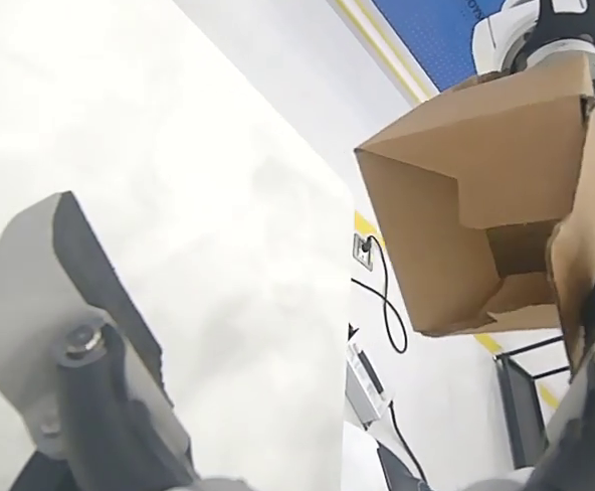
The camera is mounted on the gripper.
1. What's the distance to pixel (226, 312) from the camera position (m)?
0.449 m.
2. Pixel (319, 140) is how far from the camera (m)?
1.982 m.
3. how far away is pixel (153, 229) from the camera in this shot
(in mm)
421 mm.
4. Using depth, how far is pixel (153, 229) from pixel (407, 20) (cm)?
299.6 cm.
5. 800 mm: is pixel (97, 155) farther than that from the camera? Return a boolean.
False
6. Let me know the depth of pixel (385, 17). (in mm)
2940 mm.
